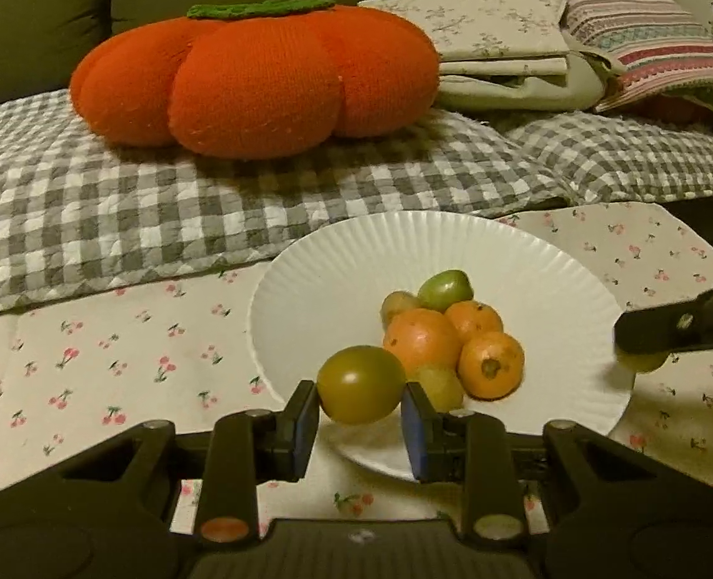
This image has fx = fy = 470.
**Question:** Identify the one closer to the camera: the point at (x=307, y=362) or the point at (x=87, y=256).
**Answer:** point at (x=307, y=362)

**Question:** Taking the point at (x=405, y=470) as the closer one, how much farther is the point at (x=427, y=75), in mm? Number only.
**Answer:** 197

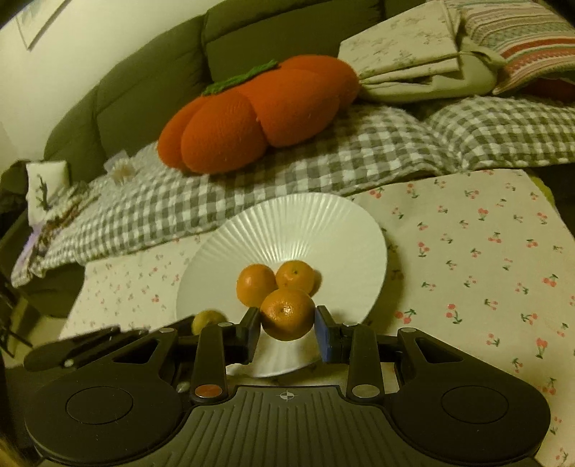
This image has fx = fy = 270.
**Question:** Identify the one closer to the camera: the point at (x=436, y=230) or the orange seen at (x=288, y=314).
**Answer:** orange seen at (x=288, y=314)

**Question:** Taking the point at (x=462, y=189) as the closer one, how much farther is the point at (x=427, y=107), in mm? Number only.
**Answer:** 151

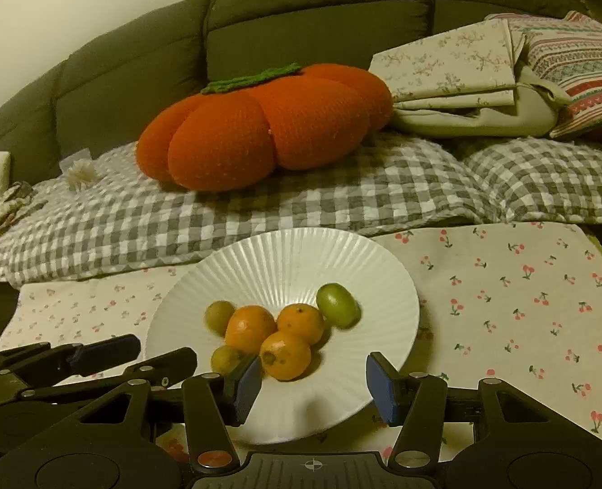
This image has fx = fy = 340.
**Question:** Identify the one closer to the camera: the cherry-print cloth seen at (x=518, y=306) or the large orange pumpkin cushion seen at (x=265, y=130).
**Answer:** cherry-print cloth

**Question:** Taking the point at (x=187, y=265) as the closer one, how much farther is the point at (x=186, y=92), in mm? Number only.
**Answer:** 424

